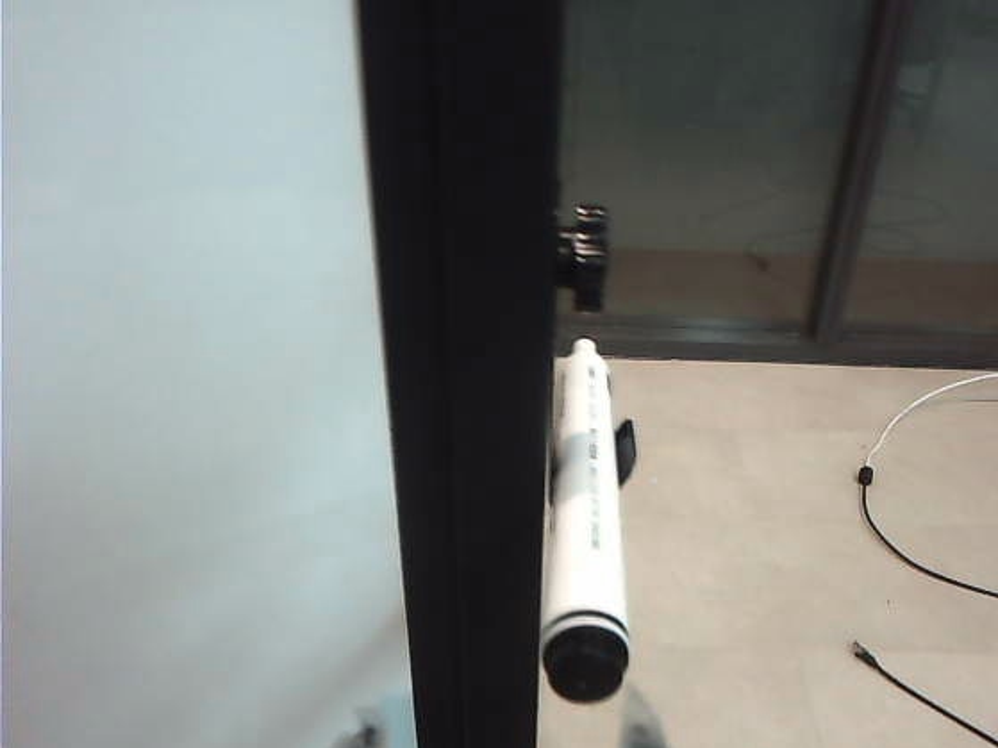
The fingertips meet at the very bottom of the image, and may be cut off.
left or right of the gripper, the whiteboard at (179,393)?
Left.
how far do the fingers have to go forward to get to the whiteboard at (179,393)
Approx. 0.094 m.
